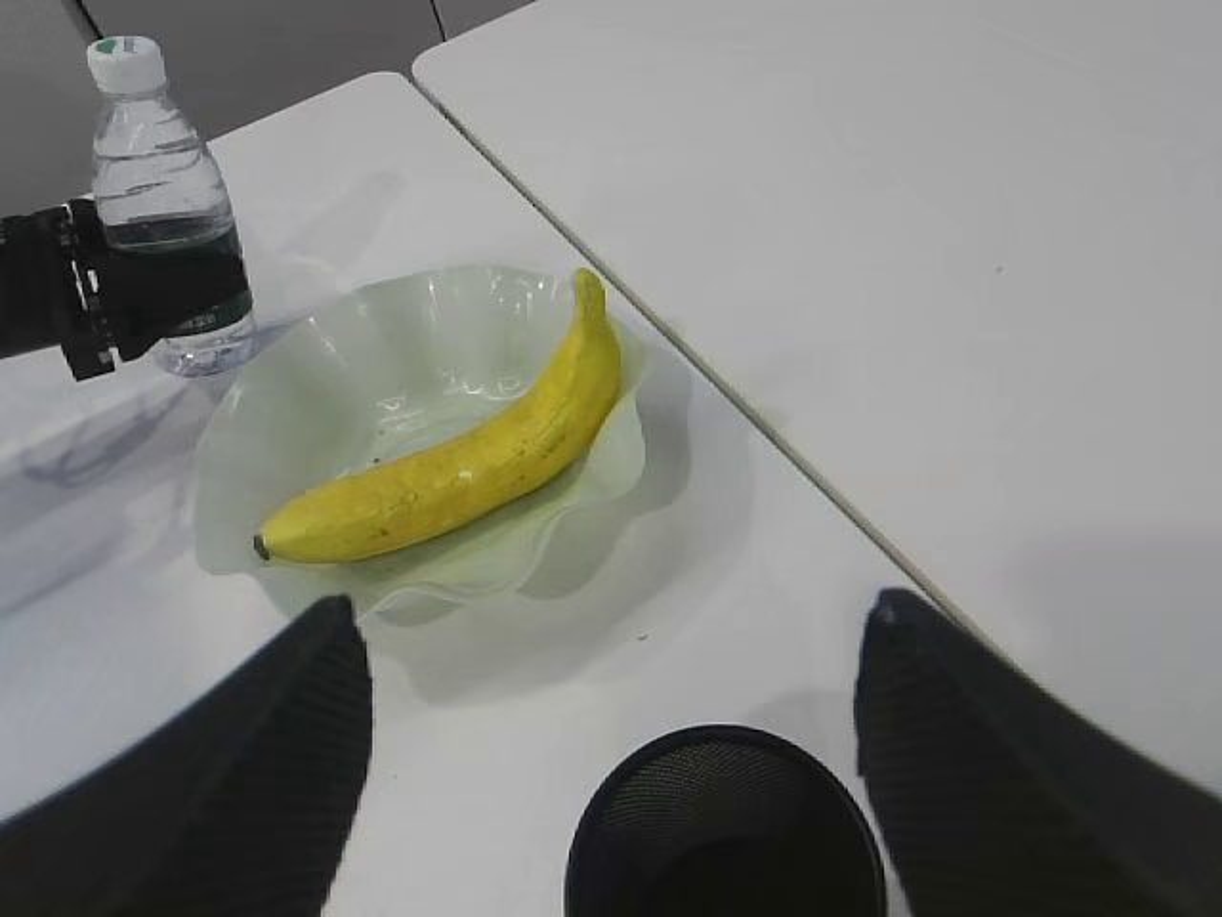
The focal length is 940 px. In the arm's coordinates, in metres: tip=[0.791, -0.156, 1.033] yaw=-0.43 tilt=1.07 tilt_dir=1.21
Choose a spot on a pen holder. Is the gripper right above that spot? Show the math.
Pen holder: at (728, 831)
Where the gripper would land: below the image
Gap right in the image ≈ 0.013 m
Gap up in the image ≈ 0.026 m
Image right, in the arm's axes = (cos(yaw), sin(yaw)) = (cos(-0.43), sin(-0.43)) = (0.909, -0.417)
Image up, in the arm's axes = (-sin(yaw), cos(yaw)) = (0.417, 0.909)
Move = gap right × image right + gap up × image up = 0.013 × (0.909, -0.417) + 0.026 × (0.417, 0.909) = (0.023, 0.018) m
New position = tip + move = (0.791, -0.156) + (0.023, 0.018) = (0.814, -0.138) m
Distance to move = √(0.023² + 0.018²) = 0.029 m
Lined up (within 0.02 m)? 0.029 ≥ 0.02, so no
